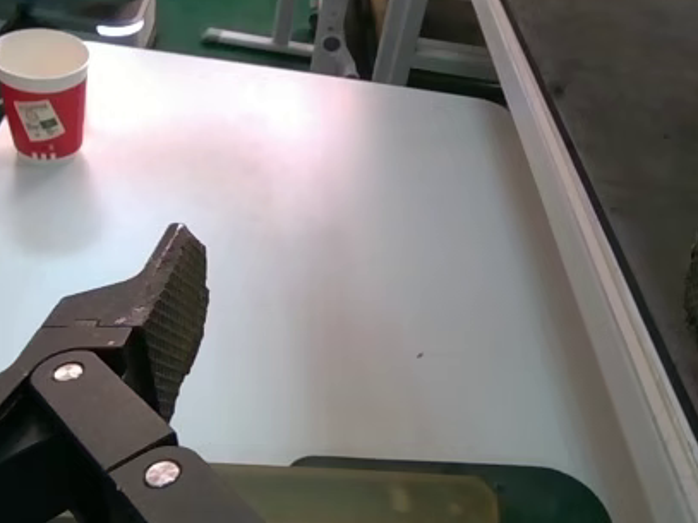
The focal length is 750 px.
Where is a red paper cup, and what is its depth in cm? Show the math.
Pixel: (38, 91)
Edges: (31, 156), (41, 29)
Apparent size = sqrt((41 - 31)^2 + (156 - 29)^2) = 127 px
Physical size ≈ 12.1 cm
Distance from the camera = focal length * physical size / apparent size = 750 * 12.1 / 127 = 71.5 cm
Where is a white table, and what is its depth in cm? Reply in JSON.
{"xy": [350, 228], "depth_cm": 74.1}
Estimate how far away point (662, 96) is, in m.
0.59
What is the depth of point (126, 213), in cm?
69.4
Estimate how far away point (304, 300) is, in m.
0.66
